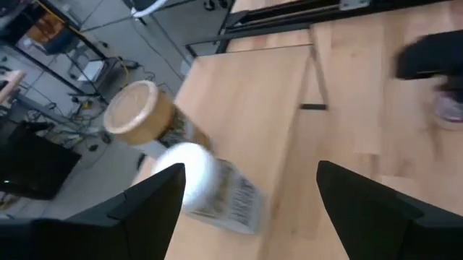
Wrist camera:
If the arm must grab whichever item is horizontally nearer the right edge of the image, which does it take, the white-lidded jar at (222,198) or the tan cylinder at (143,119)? the white-lidded jar
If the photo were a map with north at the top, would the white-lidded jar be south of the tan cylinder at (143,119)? yes
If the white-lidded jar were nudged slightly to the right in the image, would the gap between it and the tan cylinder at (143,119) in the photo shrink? no
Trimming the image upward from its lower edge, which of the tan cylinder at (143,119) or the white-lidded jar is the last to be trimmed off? the tan cylinder
